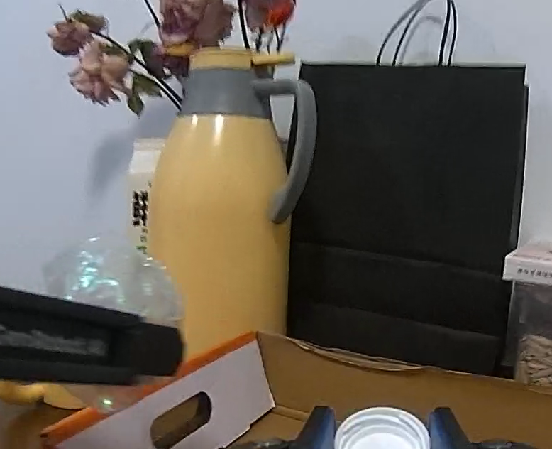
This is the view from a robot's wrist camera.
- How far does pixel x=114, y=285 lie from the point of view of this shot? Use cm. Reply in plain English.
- Pixel x=114, y=285 sits about 18.3 centimetres away.
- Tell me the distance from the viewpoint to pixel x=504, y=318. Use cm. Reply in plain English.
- 46.9 centimetres, roughly.
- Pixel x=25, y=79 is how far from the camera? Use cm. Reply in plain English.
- About 102.0 centimetres from the camera.
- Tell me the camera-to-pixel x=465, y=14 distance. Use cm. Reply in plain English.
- I'd say 57.7 centimetres.
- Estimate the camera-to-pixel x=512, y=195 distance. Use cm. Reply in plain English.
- It's roughly 45.3 centimetres from the lens.
